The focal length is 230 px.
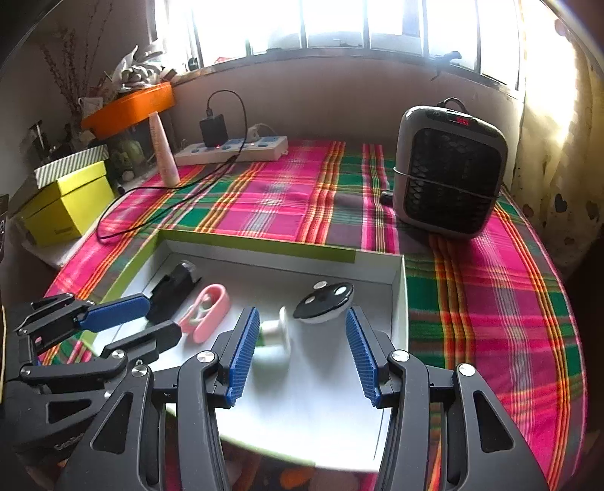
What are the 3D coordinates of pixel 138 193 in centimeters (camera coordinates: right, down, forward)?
(-32.6, -12.1, 37.7)

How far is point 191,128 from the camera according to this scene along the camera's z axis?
528 mm

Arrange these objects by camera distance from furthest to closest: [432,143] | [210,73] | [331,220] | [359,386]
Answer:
[210,73] → [331,220] → [432,143] → [359,386]

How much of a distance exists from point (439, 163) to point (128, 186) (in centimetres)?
59.6

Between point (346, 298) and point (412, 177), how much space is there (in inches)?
5.37

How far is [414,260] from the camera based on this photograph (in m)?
0.205

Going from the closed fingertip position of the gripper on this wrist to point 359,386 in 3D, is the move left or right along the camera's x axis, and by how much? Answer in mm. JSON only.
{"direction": "right", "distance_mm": 38}

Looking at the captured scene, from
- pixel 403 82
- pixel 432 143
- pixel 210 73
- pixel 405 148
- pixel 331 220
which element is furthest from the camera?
pixel 210 73

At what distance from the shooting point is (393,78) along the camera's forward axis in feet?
1.195

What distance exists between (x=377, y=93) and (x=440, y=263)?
1.341 feet

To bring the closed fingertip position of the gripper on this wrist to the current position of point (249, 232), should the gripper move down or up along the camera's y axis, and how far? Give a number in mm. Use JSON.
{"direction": "up", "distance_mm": 59}

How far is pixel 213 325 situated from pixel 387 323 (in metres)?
0.133

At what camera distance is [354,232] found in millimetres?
239

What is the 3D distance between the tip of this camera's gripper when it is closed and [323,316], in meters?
0.027

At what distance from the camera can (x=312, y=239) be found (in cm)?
23.6

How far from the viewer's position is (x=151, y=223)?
0.290m

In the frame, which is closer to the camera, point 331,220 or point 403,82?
point 331,220

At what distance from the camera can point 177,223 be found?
10.93 inches

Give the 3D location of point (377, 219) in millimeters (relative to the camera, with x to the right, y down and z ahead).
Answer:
(89, -39, 254)

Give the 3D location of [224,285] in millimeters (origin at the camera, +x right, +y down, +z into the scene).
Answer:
(-68, 29, 199)

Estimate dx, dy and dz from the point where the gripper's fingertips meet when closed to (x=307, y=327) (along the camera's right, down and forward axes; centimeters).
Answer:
(0.5, 1.8, 3.7)

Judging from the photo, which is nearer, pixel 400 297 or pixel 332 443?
pixel 332 443

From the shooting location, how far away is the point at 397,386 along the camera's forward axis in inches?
2.57

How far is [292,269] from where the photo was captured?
0.657ft

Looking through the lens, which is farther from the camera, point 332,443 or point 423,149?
point 423,149

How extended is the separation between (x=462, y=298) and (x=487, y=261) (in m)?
0.072

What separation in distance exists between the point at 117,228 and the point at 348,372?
0.386m
